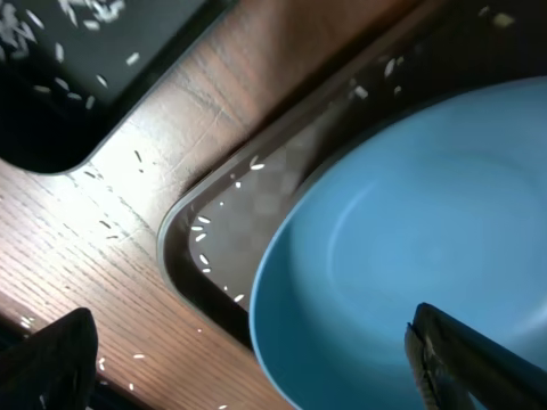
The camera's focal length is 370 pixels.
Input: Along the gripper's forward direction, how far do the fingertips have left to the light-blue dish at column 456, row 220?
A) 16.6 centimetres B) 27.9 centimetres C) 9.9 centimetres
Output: C
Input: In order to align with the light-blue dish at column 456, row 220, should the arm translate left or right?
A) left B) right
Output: B
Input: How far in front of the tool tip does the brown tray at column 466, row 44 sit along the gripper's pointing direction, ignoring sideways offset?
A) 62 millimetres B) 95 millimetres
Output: B
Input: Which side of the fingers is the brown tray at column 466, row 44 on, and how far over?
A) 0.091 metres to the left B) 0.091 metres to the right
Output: B
